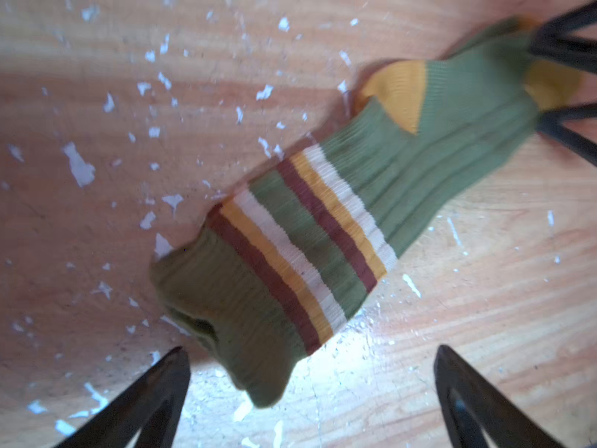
Would lining up on the sock located at (280,269) mean heading right? True or false?

False

How far is the sock located at (280,269) from me, looking through this camera?

Approximately 13.8 centimeters

